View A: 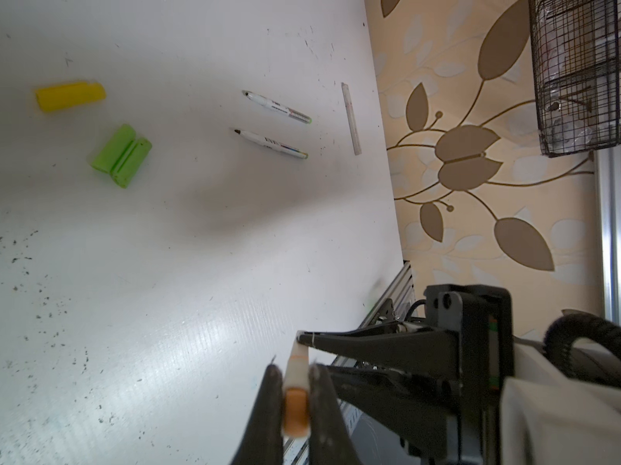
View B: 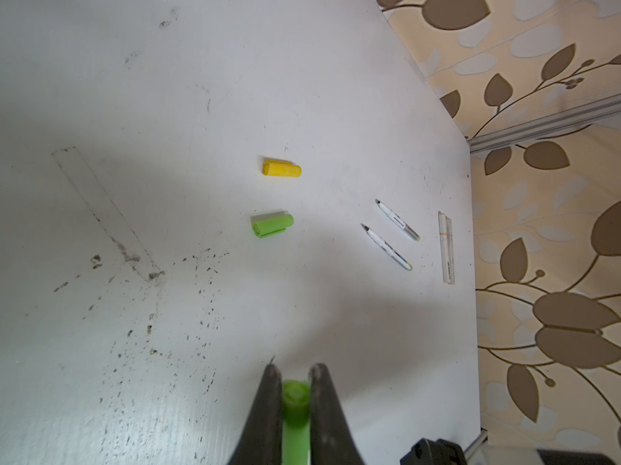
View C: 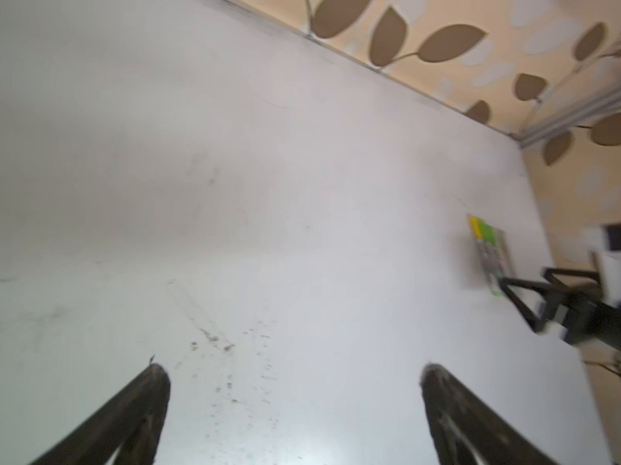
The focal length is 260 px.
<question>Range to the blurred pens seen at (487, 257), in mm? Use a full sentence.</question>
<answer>The camera's distance to the blurred pens seen at (487, 257) comes out to 516 mm.</answer>
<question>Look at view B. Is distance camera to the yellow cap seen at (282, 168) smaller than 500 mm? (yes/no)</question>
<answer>Yes</answer>
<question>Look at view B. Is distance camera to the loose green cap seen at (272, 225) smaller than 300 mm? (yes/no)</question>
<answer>Yes</answer>
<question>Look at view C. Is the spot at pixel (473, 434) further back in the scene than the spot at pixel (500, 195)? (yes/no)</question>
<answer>No</answer>
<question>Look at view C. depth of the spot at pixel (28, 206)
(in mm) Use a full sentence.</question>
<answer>The z-distance from the camera to the spot at pixel (28, 206) is 205 mm.</answer>
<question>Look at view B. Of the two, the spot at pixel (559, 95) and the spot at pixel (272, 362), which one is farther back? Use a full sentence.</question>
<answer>Looking at the spot at pixel (559, 95) and the spot at pixel (272, 362), the one further back is the spot at pixel (559, 95).</answer>
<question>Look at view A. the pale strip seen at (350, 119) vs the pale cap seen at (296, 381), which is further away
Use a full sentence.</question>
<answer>Comparing the pale cap seen at (296, 381) and the pale strip seen at (350, 119), the more distant object is the pale strip.</answer>
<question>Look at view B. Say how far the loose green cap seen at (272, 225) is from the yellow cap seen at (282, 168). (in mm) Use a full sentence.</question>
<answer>Measured in 3D, the distance from the loose green cap seen at (272, 225) to the yellow cap seen at (282, 168) is 53 mm.</answer>
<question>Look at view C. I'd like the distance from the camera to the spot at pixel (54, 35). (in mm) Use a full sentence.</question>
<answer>Measured from the camera, the spot at pixel (54, 35) is 247 mm away.</answer>
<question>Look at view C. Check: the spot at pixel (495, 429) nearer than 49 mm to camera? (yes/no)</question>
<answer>No</answer>
